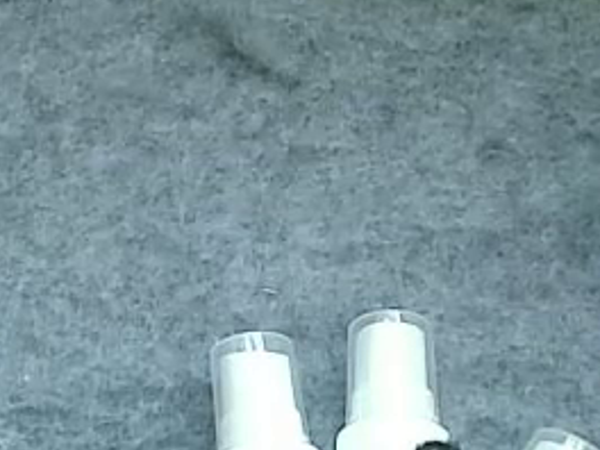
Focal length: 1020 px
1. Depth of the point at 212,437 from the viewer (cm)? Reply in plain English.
Approximately 20.8 cm.
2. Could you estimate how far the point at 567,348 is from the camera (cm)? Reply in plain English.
21.9 cm or so.
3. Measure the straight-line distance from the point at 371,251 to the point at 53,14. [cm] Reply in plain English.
I get 10.6 cm.
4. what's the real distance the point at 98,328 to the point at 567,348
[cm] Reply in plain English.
Roughly 10.0 cm.
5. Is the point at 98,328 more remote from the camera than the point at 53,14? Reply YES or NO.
NO.
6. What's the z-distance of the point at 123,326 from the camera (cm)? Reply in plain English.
Roughly 22.2 cm.
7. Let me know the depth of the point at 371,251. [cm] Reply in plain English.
23.1 cm, roughly.
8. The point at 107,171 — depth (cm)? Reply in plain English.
The depth is 24.3 cm.
